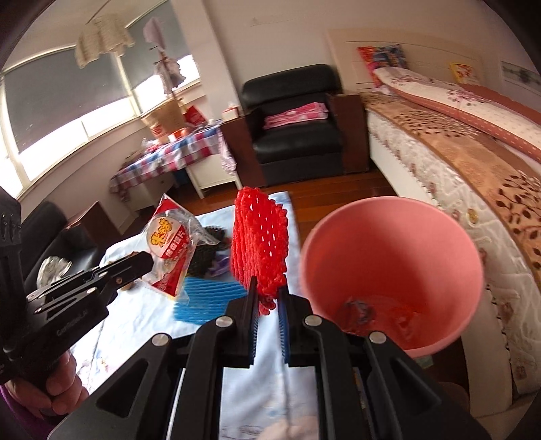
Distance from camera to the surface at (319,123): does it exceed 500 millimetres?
yes
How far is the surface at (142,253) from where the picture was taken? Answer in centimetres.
about 14.7 centimetres
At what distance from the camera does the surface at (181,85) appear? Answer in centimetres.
about 161.0 centimetres
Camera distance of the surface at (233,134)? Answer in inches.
about 48.4 inches
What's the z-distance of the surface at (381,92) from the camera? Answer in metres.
about 1.136 metres
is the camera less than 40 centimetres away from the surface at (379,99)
no
